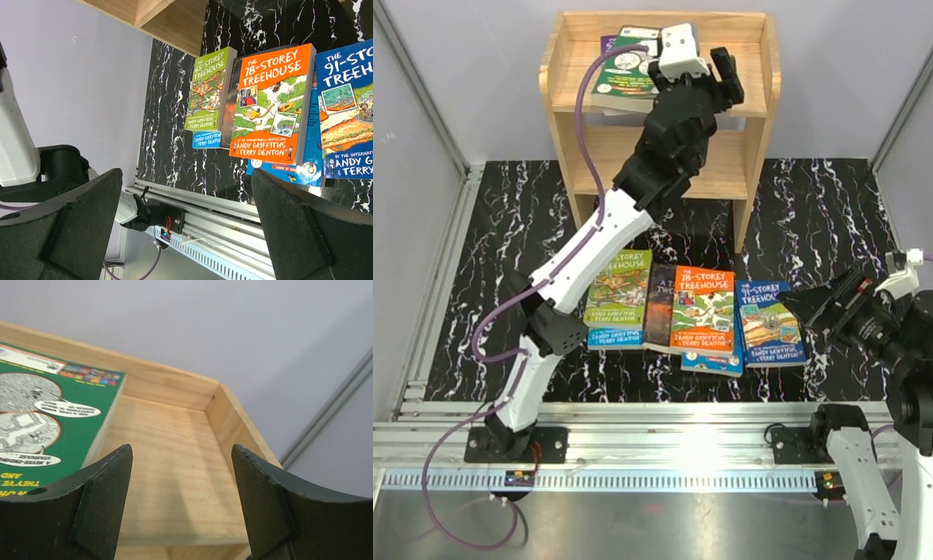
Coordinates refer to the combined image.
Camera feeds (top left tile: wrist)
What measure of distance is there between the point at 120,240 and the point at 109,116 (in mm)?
505

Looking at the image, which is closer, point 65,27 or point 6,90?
point 6,90

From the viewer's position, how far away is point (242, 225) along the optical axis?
48.6 cm

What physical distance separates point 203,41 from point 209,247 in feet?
1.879

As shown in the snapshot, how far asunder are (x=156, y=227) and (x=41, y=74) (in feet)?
2.107

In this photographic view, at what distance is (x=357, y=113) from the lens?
318 millimetres

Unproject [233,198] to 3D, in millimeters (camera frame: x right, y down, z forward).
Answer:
(102, 126, 515)

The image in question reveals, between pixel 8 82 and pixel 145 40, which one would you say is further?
pixel 145 40

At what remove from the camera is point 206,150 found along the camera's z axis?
0.607 meters

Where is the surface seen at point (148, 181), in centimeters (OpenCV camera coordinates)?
(-14.6, 14.1, 82.3)

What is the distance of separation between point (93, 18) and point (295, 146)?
891mm

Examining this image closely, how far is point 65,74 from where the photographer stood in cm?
81.4

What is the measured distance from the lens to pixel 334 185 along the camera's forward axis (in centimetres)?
36.3

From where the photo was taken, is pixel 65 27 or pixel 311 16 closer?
pixel 311 16

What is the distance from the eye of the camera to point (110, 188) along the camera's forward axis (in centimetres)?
12.8

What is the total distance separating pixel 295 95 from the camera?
36.5 centimetres

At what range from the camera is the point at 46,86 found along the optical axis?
77.4cm
